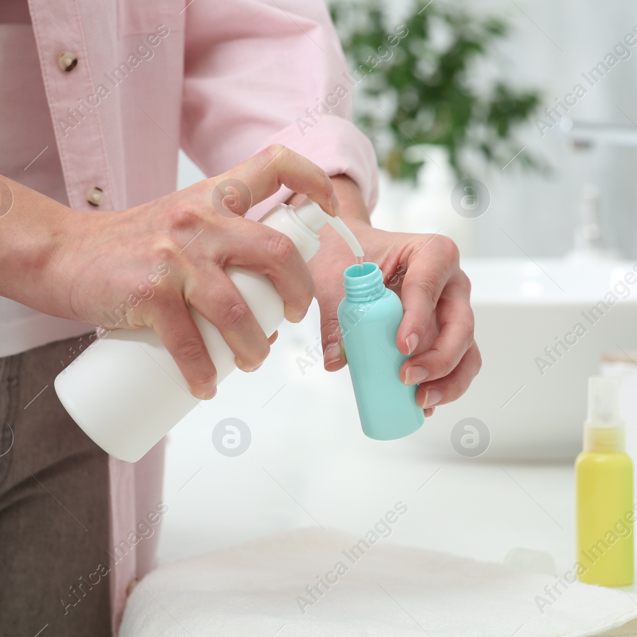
Query: Which one is closer up, the yellow travel bottle located at [605, 491] or the spot at [282, 267]?
Result: spot at [282, 267]
Query: Looking at this photo, what's the depth of the spot at [213, 18] in centimeters?
Result: 91.1
Query: Distance of the yellow travel bottle located at [605, 491] relative to the spot at [213, 18] in centimeters?
Result: 40.6
Query: What's the range from the camera to the spot at [246, 347] in centimeters?
Result: 68.2
Query: What's the straight distance from the spot at [375, 312] over to the spot at [246, 347] in centimeters?
Result: 8.5
